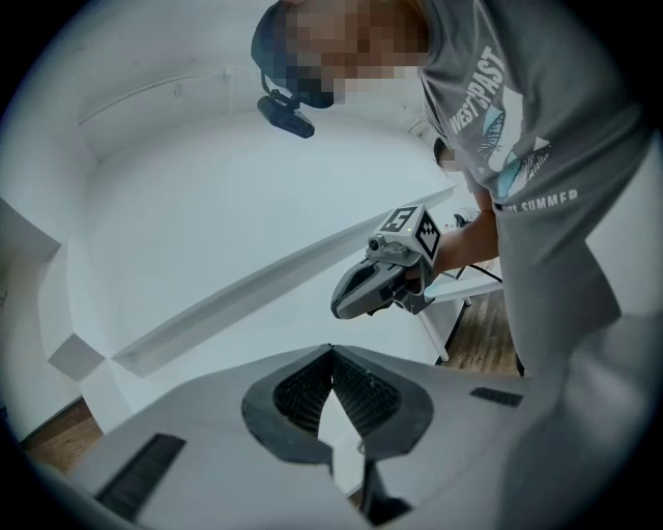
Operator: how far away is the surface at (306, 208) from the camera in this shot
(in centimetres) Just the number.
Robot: 83.7
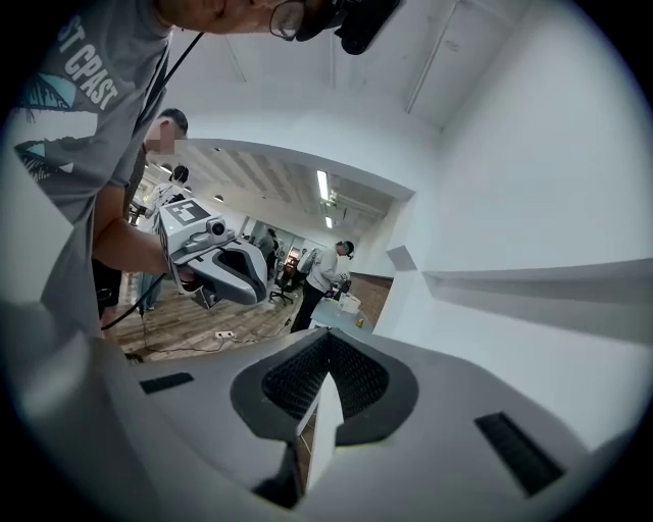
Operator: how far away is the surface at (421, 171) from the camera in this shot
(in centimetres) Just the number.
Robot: 108.6
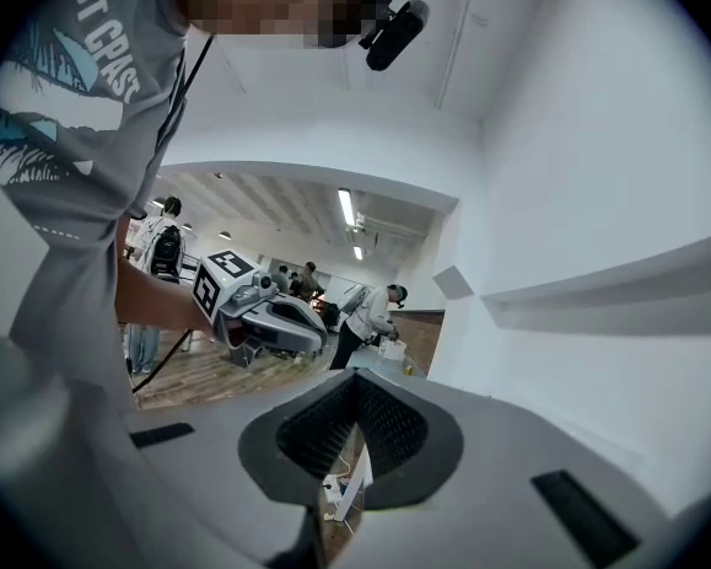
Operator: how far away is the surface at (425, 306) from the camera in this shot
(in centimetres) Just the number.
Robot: 198.3
